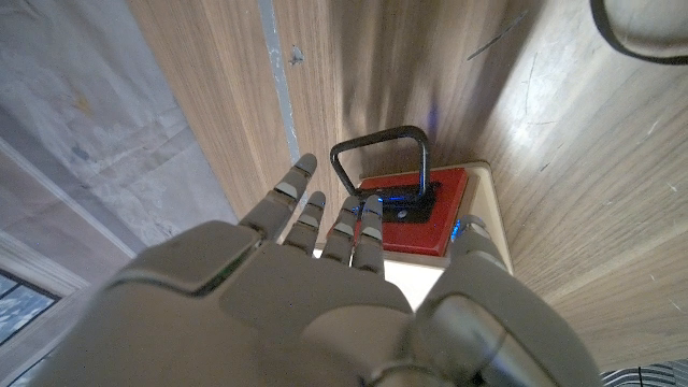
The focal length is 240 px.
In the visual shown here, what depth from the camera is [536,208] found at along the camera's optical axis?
0.21 metres

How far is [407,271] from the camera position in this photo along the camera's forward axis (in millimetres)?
174

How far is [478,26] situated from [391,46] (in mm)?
62

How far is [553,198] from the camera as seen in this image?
0.20 meters

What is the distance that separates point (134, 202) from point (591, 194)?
61.7 cm

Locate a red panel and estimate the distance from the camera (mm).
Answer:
(415, 235), 182 mm

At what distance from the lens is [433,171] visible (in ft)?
0.76

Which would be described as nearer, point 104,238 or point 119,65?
point 119,65

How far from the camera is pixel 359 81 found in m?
0.22

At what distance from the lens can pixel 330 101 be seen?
0.840ft

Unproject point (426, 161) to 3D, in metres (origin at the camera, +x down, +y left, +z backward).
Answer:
(-0.029, -0.060, -0.184)

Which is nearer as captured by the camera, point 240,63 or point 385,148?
point 385,148

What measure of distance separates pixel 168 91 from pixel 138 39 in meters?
0.08

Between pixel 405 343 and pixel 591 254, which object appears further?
pixel 591 254

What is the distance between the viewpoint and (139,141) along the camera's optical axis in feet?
1.32

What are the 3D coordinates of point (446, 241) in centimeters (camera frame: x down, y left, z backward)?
(2.6, -7.0, -17.0)

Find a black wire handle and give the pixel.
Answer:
(377, 161)

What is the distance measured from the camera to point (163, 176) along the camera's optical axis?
0.46 m

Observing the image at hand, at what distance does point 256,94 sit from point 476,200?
28.2 centimetres
